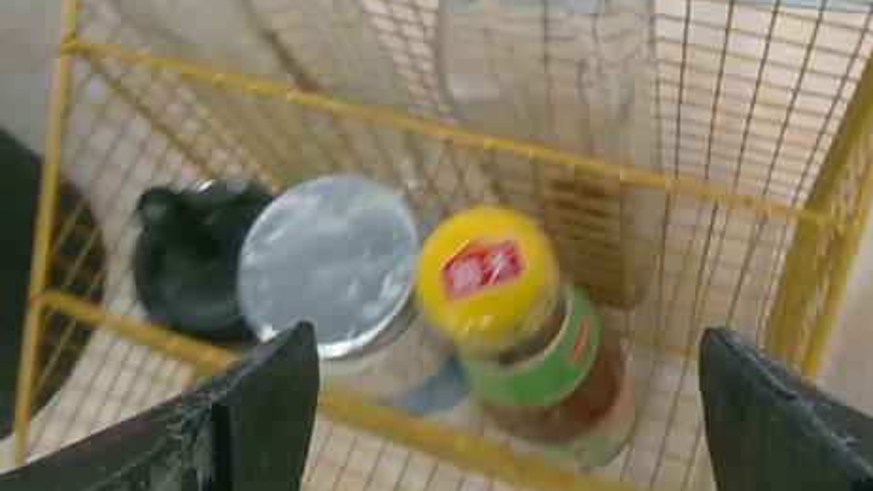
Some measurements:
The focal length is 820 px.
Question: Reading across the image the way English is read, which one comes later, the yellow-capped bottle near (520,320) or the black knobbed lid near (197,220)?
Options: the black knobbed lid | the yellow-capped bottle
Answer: the yellow-capped bottle

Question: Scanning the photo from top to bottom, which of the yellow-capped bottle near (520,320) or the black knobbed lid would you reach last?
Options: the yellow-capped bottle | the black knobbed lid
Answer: the yellow-capped bottle

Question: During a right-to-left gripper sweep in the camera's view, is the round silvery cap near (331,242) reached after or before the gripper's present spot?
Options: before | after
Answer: after

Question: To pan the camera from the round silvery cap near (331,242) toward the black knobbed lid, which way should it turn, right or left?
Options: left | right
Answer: left

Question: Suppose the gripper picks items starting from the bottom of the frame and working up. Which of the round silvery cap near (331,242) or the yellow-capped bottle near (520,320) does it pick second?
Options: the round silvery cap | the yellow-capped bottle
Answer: the round silvery cap

